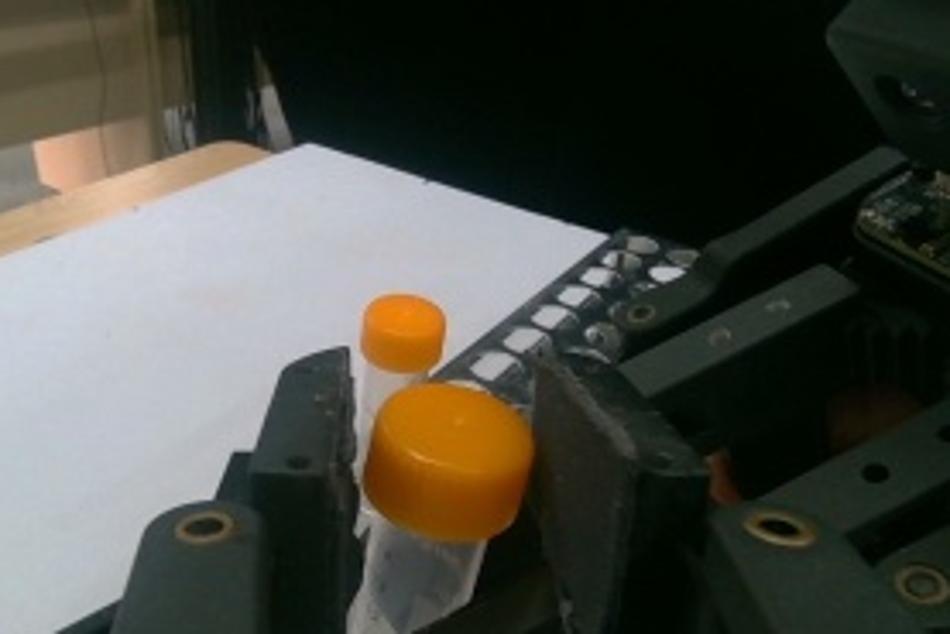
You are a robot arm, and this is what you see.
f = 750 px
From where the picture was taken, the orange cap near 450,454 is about 9 cm away.
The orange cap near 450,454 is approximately 2 cm in width.
